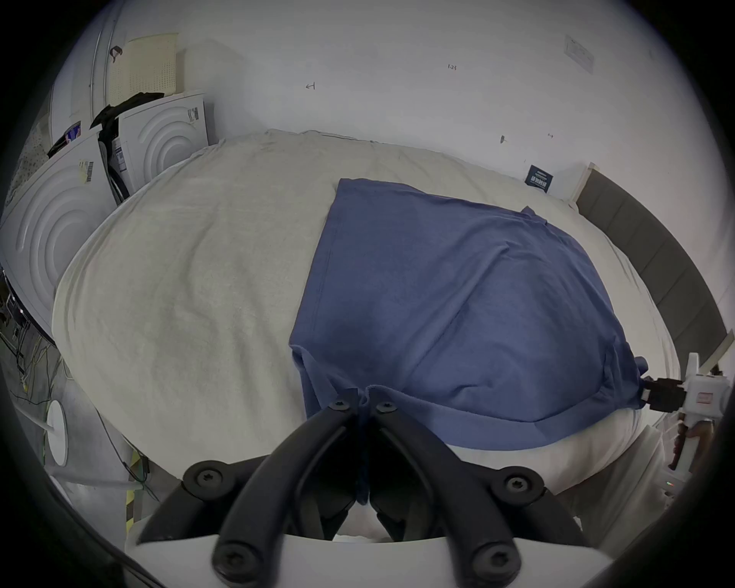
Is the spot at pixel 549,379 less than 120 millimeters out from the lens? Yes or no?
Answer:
no
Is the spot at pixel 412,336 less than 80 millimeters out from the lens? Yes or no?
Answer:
no
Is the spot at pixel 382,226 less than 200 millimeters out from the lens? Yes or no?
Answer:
no
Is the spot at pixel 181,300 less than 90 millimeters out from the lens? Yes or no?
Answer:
no
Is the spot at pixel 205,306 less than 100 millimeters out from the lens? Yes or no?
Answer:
no
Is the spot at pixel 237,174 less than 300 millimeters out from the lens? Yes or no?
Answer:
no
